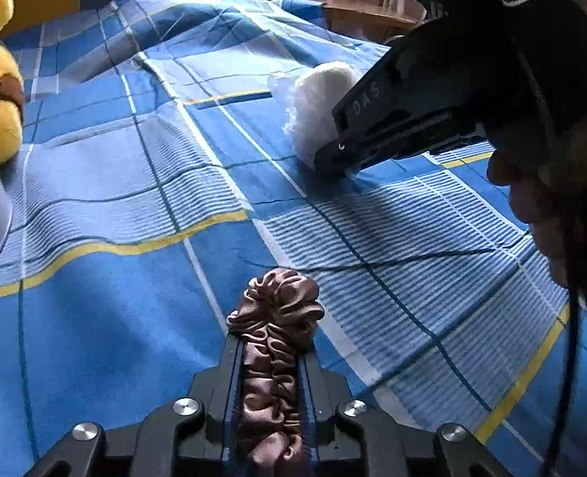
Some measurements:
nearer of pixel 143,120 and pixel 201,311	pixel 201,311
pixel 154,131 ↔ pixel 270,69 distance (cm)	19
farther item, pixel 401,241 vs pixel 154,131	pixel 154,131
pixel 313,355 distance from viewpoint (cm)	10
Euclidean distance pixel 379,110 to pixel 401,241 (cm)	9
